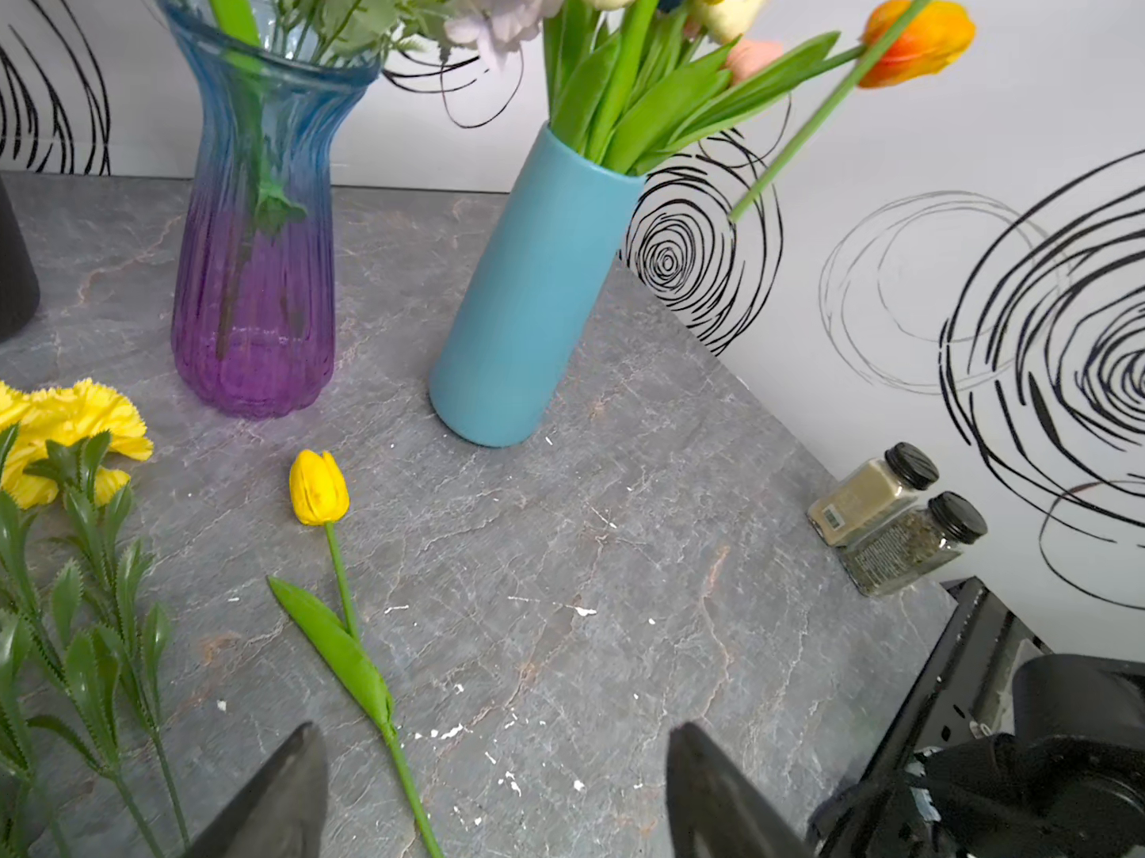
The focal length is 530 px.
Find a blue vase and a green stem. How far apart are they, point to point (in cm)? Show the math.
Blue vase: pixel (543, 265), depth ≈ 33.5 cm
Green stem: pixel (882, 44), depth ≈ 24.3 cm
Gap in the image plane ≈ 16.2 cm
Depth gap = 33.5 - 24.3 = 9.2 cm
Total distance = sqrt(gap in the image plane^2 + depth gap^2) = sqrt(16.2^2 + 9.2^2) = 18.6 cm
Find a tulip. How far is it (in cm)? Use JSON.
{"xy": [935, 41], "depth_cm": 24.1}
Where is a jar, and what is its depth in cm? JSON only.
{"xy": [882, 486], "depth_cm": 48.3}
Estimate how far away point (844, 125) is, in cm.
59.0
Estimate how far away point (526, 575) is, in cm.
38.0
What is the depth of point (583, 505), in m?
0.442
